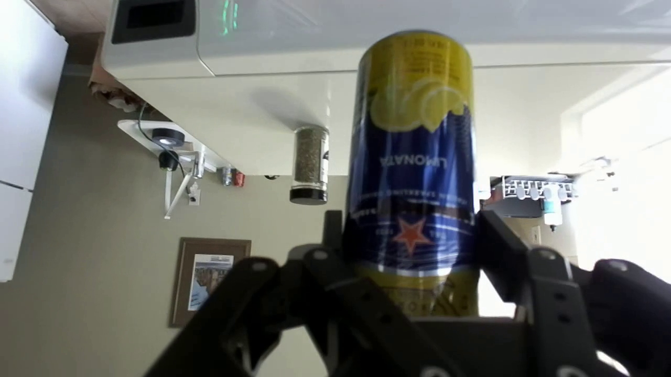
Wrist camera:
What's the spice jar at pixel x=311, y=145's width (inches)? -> About 1.6 in.
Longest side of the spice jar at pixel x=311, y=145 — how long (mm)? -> About 92 mm.
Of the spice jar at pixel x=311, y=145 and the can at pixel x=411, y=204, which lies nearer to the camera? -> The can.
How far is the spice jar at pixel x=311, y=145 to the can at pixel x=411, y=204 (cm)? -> About 31.9 cm.
